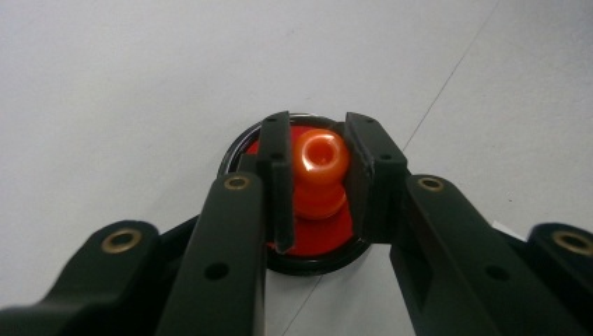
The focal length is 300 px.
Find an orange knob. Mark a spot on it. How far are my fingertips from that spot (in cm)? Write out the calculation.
Where the fingertips would meet: pixel (309, 154), depth ~ 10.8 cm
Orange knob: pixel (319, 150), depth ~ 10.3 cm
Forward = object depth - fingertip depth = 10.3 - 10.8 = -0.5 cm
Right of the fingertips ~ 0.3 cm
Down from the fingertips ~ -0.1 cm
Straight-line distance = sqrt(forward**2 + right**2 + down**2) = sqrt((-0.5)**2 + 0.3**2 + (-0.1)**2) = 0.6 cm
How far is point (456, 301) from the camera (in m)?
0.053
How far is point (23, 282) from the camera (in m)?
0.110
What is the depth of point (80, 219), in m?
0.121
